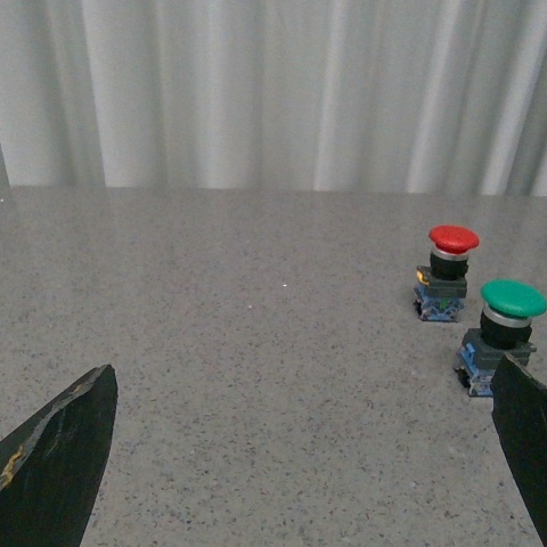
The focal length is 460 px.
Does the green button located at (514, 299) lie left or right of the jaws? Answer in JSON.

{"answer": "right"}

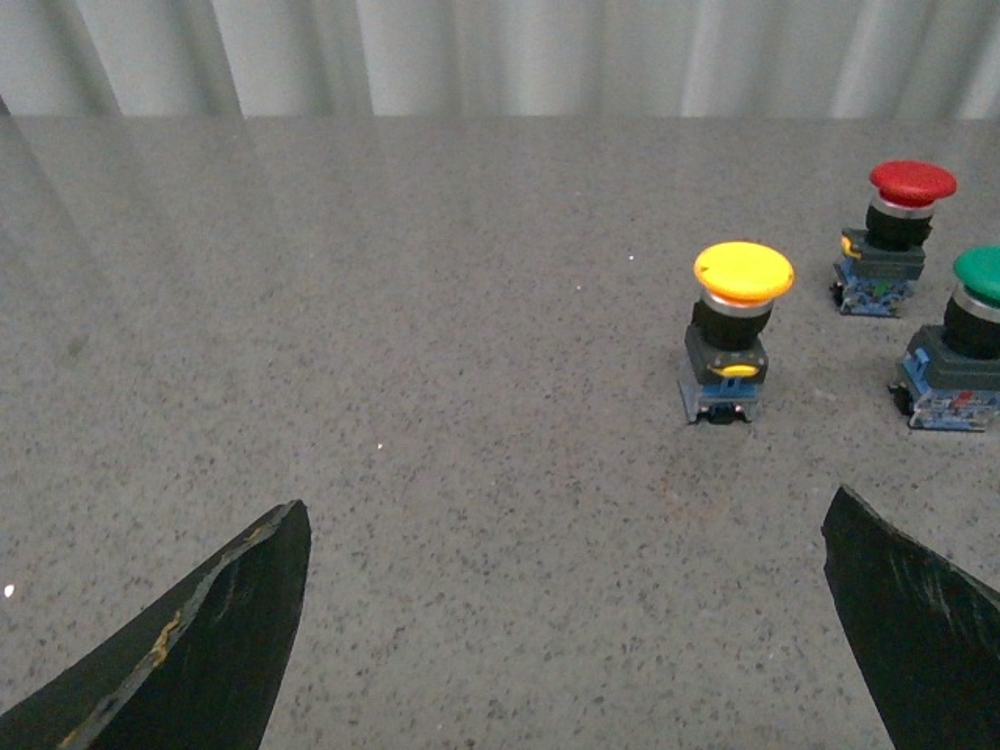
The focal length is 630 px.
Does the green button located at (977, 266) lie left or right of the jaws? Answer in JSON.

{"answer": "right"}

